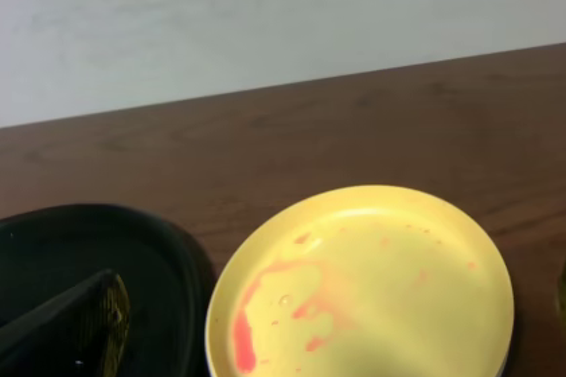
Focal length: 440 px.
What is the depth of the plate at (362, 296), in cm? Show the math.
True size ≈ 18.9 cm
Edge pixels: (217, 284), (510, 284)
Size in the image = 510 − 217 = 293 px
Depth = focal length × true size / size in the image = 440 × 18.9 / 293 = 28.4 cm
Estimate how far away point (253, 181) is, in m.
0.436
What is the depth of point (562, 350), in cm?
24.4
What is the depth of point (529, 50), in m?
0.589
